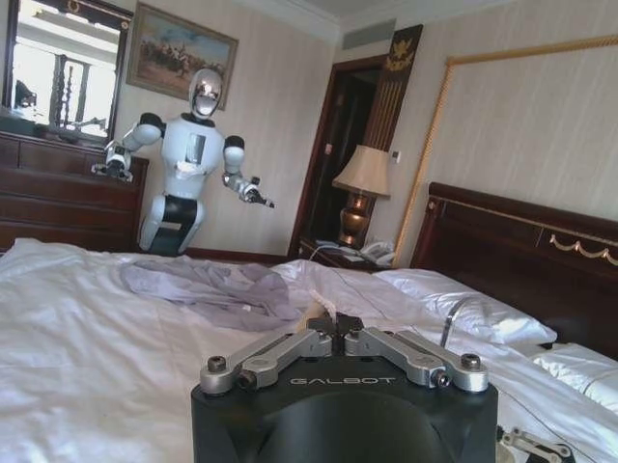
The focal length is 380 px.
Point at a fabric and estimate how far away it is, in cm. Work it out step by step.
Position in the image: (245, 298)
Endpoints: (126, 284), (288, 301)
Span in the image = sqrt((288 - 126)^2 + (301 - 284)^2) = 163 px
Real span ≈ 52.5 cm
Distance = focal length * real span / span in the image = 380 * 52.5 / 163 = 122.4 cm
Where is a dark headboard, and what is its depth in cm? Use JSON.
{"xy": [546, 260], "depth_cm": 179.4}
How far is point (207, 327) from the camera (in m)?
1.107
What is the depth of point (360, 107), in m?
3.662
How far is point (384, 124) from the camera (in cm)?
297.1
